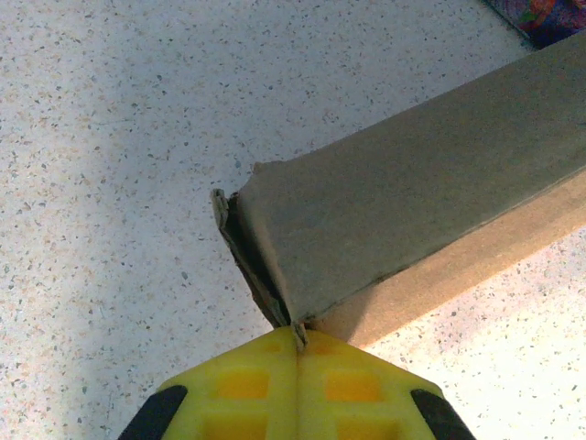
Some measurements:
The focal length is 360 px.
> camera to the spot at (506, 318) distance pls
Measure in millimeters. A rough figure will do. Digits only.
267
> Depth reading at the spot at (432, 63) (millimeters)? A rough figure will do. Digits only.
280
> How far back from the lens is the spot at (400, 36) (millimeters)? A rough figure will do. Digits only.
279
